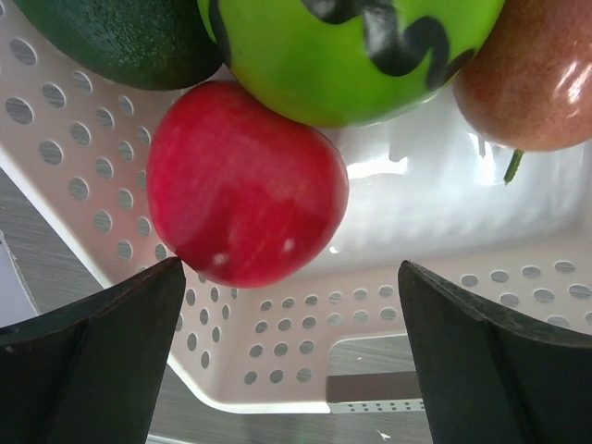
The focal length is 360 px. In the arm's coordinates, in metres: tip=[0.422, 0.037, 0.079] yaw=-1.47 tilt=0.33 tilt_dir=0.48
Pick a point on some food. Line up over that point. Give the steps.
Food: pixel (247, 184)
Where the gripper would land: (290, 264)
Error right in the image ~ -0.013 m
Error up in the image ~ 0.041 m
Image right, in the arm's axes = (cos(yaw), sin(yaw)) = (cos(-1.47), sin(-1.47)) = (0.101, -0.995)
Image up, in the arm's axes = (-sin(yaw), cos(yaw)) = (0.995, 0.101)
Move = error right * image right + error up * image up = -0.013 * (0.101, -0.995) + 0.041 * (0.995, 0.101) = (0.039, 0.017) m
Target = tip + move = (0.422, 0.037) + (0.039, 0.017) = (0.461, 0.054) m
Length of the move = sqrt(0.039**2 + 0.017**2) = 0.043 m
Lined up before moving (within 0.02 m)? 0.043 >= 0.02, so no
